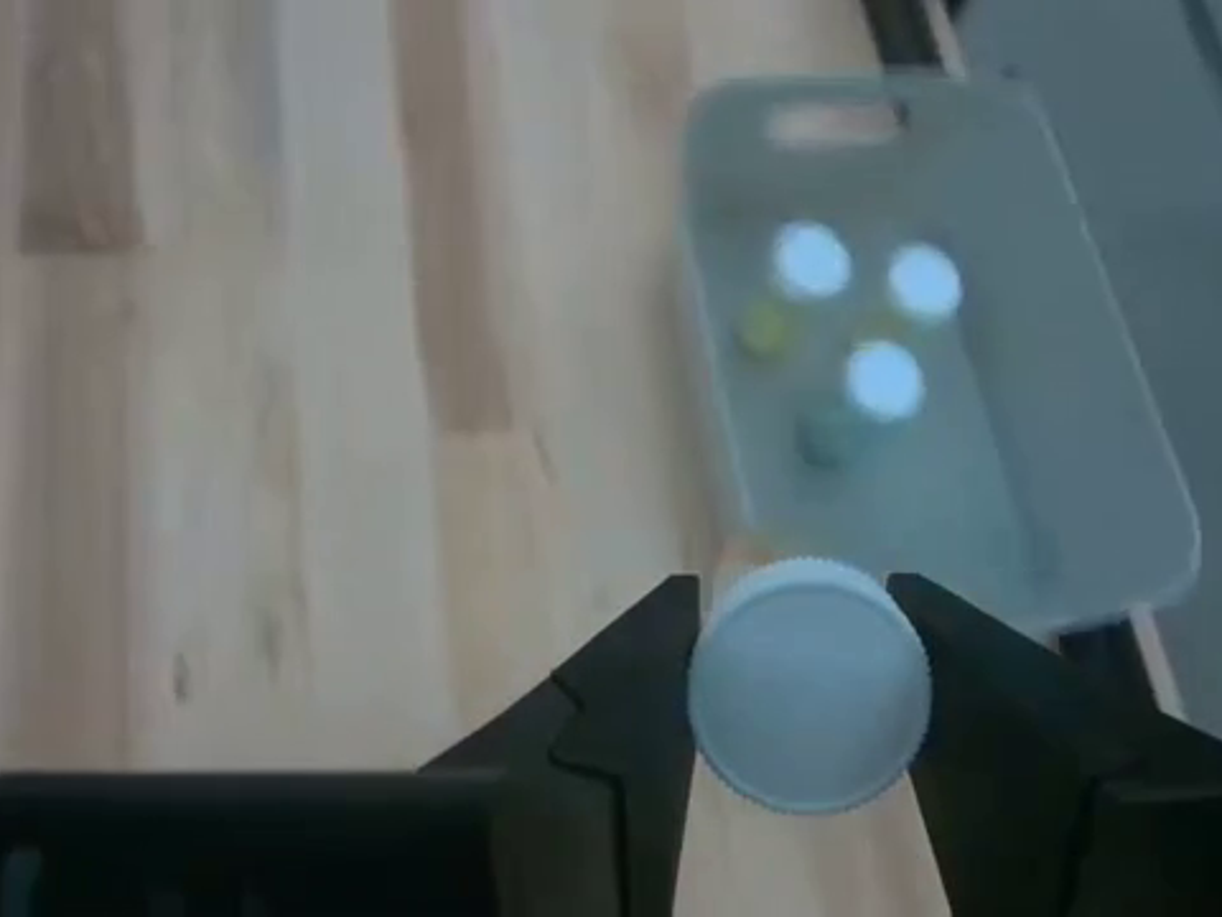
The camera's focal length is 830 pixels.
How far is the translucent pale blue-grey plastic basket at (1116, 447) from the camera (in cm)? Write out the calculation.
Physical size ≈ 15.0 cm
Edges: (703, 404), (1116, 301)
Size in pixels = √((1116 - 703)² + (404 - 301)²) = 426 px
Distance = focal length · physical size / size in pixels = 830 · 15.0 / 426 = 29.2 cm
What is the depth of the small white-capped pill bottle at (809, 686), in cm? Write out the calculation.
Physical size ≈ 2.7 cm
Edges: (809, 559), (809, 813)
Size in pixels = 813 - 559 = 254 px
Distance = focal length · physical size / size in pixels = 830 · 2.7 / 254 = 8.8 cm
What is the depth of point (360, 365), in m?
0.30
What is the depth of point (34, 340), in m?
0.28
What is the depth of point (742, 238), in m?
0.34
